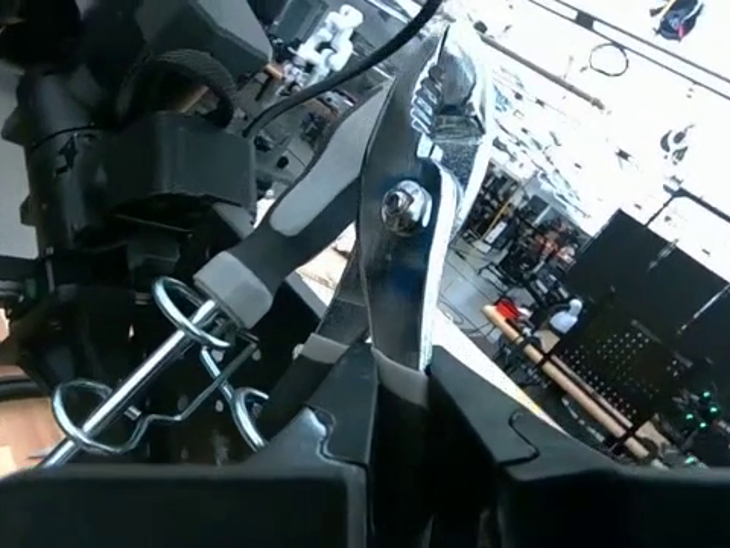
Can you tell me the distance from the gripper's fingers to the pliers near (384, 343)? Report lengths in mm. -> about 20 millimetres
